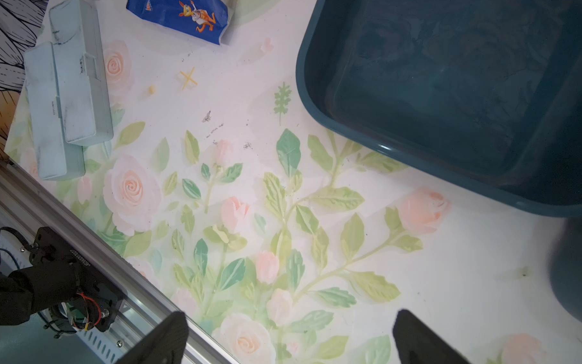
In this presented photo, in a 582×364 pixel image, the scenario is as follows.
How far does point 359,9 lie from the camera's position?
0.247 m

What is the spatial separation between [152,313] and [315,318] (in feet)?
0.799

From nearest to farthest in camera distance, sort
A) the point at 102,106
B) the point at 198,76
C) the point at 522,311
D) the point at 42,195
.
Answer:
1. the point at 522,311
2. the point at 198,76
3. the point at 102,106
4. the point at 42,195

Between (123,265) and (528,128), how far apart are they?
529 mm

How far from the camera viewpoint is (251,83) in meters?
0.280

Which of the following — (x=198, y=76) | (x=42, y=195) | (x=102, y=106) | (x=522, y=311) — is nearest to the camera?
(x=522, y=311)

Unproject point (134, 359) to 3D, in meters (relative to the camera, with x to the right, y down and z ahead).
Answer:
(-0.048, 0.051, 0.063)

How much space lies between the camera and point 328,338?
250mm

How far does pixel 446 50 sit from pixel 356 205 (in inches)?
6.73

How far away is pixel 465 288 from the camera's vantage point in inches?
8.58

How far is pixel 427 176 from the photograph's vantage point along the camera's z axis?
229 millimetres

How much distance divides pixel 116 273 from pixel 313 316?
1.015 feet

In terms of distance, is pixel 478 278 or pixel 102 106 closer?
pixel 478 278

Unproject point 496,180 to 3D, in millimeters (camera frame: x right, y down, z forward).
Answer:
(201, -1, 212)

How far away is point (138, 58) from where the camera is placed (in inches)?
12.81

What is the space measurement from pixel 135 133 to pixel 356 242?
34.4 centimetres

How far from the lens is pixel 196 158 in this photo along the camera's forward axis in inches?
11.72

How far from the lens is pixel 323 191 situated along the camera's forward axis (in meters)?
0.255

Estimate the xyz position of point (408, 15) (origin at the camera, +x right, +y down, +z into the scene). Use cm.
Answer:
(12.2, -16.0, 23.4)

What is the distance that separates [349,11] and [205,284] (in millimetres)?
360

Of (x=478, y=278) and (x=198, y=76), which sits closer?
(x=478, y=278)

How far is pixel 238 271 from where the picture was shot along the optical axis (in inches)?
11.01

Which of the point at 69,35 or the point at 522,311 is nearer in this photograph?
the point at 522,311
